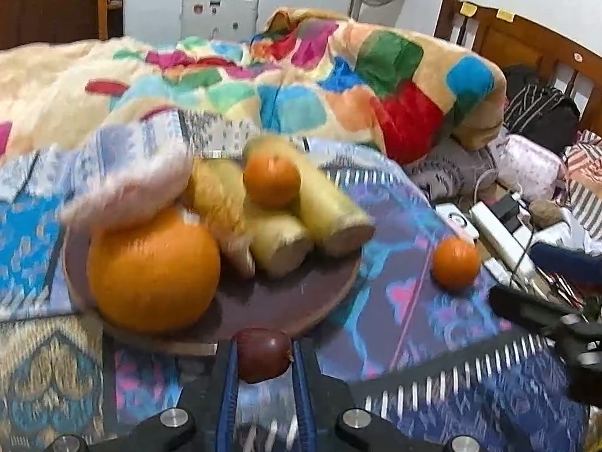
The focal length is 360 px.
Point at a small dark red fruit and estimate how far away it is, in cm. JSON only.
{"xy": [263, 353], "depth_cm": 11.6}
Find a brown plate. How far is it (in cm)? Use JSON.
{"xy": [313, 291], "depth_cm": 20.3}
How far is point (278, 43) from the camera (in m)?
0.946
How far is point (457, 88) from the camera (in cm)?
51.4
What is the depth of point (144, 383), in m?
0.165
